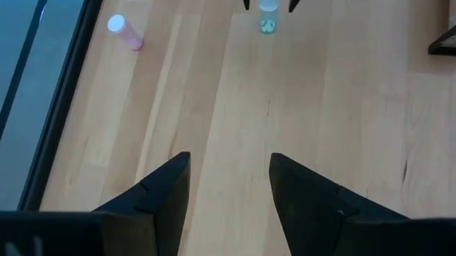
Suppose the left side of the image were blacked out. Would the smaller pinkish bottle @ (x=120, y=26) be hidden?
yes
Should the camera swing left or right to carry the smaller pinkish bottle @ (x=120, y=26) away from the centre of the view?
right
